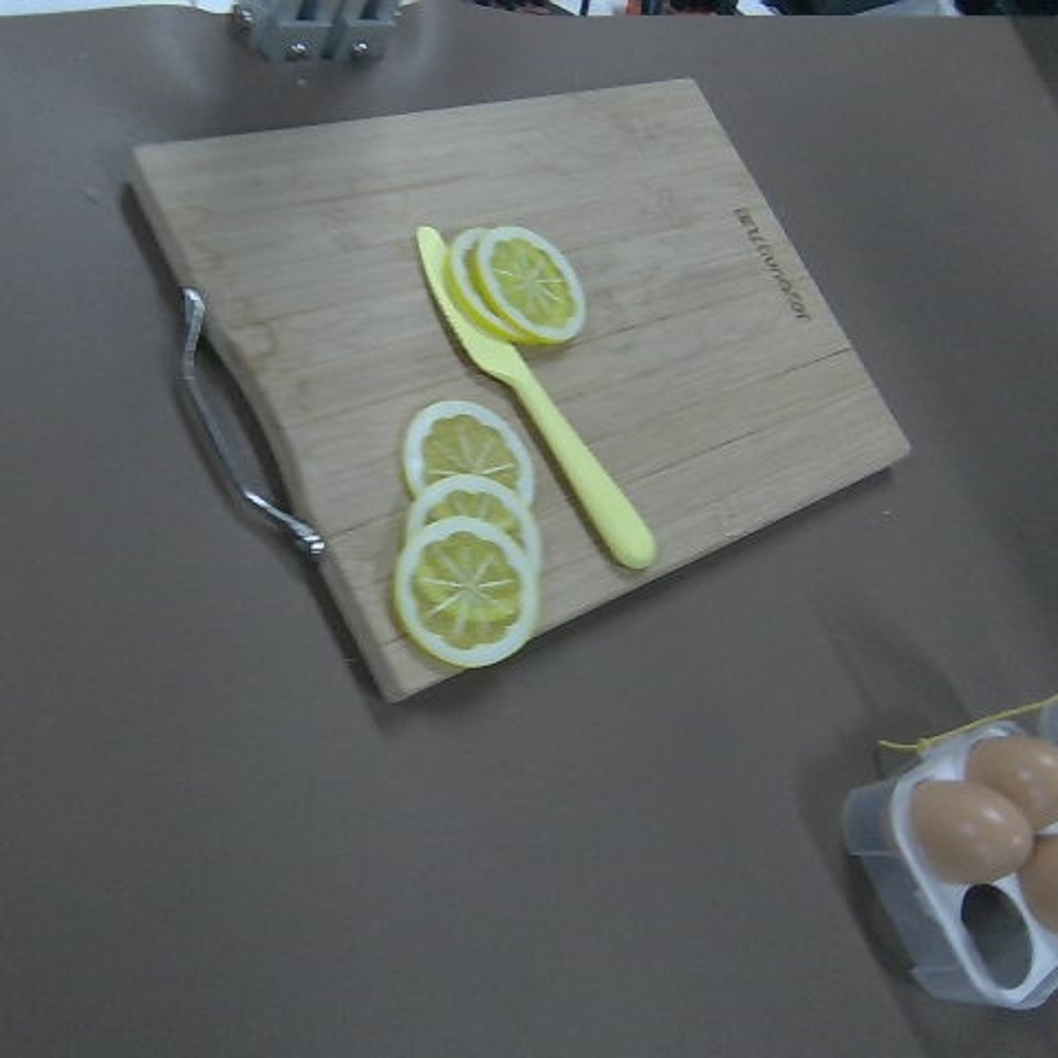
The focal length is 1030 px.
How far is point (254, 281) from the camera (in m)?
0.406
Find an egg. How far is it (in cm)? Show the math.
Position in the image: (1032, 772)
Opposite edges: (1007, 797), (1048, 743)
Size in the image = sqrt((1048 - 1007)^2 + (797 - 743)^2) = 68 px
Actual size: about 3.0 cm
Distance = focal length * actual size / size in the image = 1030 * 3.0 / 68 = 45.4 cm
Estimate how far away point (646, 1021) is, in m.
0.381
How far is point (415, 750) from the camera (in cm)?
38.0
